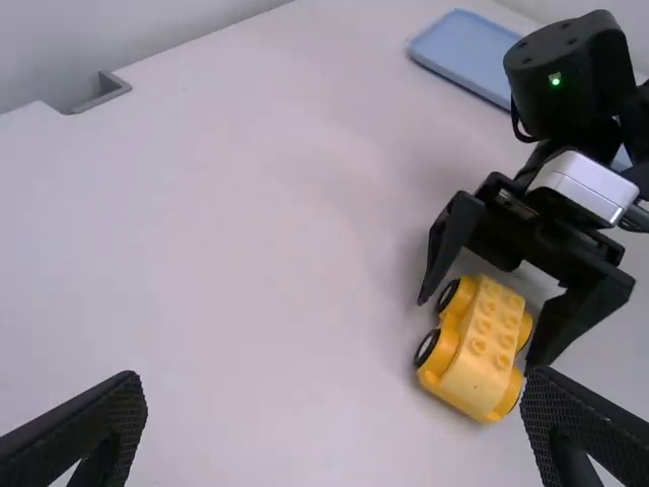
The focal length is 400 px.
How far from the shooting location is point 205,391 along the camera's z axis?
215mm

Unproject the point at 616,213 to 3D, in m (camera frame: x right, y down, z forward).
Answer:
(0.149, -0.018, 0.206)

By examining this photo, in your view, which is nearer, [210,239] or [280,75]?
[210,239]

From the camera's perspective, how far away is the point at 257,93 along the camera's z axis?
39.5 cm

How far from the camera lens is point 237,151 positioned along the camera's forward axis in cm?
33.6

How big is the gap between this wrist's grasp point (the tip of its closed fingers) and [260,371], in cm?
14.6

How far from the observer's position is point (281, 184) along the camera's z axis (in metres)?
0.326

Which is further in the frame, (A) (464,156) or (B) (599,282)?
(A) (464,156)

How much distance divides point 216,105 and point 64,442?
35.0 cm

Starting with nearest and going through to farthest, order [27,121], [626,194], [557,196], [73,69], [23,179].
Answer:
[626,194]
[557,196]
[23,179]
[27,121]
[73,69]

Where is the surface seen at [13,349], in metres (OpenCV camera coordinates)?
(-0.166, 0.053, 0.203)

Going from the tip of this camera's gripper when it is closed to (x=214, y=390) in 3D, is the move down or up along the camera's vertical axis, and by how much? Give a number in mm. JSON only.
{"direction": "down", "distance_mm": 44}

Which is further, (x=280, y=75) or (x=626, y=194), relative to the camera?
(x=280, y=75)

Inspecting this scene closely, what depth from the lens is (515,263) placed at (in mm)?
300

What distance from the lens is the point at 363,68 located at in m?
0.486

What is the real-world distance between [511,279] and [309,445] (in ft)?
0.708

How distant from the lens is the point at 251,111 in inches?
14.79

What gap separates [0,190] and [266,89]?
243 mm

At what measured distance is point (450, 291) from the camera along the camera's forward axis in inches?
10.98

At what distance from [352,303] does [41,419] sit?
216mm

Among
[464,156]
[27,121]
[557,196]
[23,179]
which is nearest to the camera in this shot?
[557,196]

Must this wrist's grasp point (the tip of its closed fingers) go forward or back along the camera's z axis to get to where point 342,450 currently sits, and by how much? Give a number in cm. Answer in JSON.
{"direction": "forward", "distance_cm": 12.0}

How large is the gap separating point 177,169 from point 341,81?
0.768 feet

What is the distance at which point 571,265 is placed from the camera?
0.258 metres

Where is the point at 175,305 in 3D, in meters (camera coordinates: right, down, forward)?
(-0.096, 0.036, 0.240)

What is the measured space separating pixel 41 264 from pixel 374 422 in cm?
21.9

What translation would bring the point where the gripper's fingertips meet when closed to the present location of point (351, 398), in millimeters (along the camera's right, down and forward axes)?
(10, 55, 140)
